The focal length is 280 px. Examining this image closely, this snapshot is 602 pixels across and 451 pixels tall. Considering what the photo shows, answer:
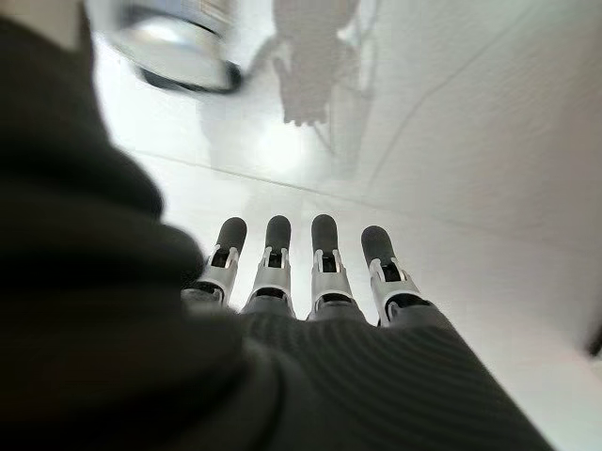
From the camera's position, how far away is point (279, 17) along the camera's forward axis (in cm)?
42.6

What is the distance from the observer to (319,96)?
45.4 centimetres

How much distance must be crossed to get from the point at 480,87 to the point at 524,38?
8.3 cm

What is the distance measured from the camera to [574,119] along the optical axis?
414mm

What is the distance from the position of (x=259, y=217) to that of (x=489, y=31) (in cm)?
45.3

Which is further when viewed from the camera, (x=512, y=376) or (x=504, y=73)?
(x=512, y=376)

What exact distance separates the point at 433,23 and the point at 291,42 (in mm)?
208

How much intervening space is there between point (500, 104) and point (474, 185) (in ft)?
0.41

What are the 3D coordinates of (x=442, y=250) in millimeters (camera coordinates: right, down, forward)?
(302, 41, 510)

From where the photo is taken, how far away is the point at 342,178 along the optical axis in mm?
491

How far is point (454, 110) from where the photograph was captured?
0.44 meters

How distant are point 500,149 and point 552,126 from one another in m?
0.08

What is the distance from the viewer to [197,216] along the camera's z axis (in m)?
0.55

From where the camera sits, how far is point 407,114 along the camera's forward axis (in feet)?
1.47

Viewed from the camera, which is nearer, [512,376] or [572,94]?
[572,94]

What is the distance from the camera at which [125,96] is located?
1.602 ft

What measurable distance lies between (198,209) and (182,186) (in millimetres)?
52

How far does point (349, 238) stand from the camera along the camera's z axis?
522 millimetres

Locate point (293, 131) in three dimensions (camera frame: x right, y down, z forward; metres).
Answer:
(0.029, -0.165, 0.476)

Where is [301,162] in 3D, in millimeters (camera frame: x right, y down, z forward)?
(43, -116, 490)
